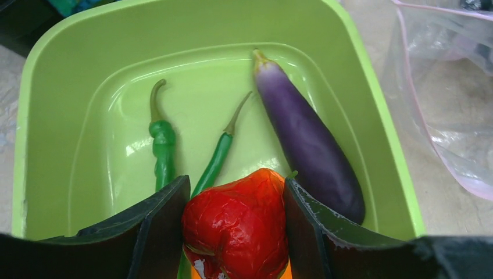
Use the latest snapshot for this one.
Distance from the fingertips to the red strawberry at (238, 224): 42 mm.
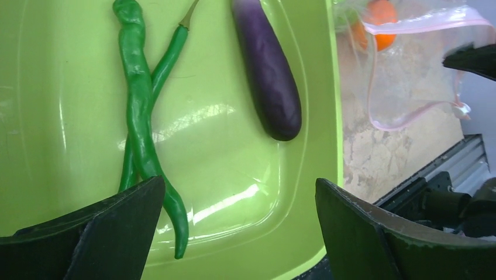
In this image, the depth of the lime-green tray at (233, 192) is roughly 291 mm.
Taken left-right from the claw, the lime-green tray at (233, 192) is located 12 mm to the left.
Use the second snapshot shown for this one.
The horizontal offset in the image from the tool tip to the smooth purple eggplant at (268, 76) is 27 mm to the right.
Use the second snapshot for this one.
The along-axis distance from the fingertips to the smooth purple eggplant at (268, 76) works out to 156 mm.
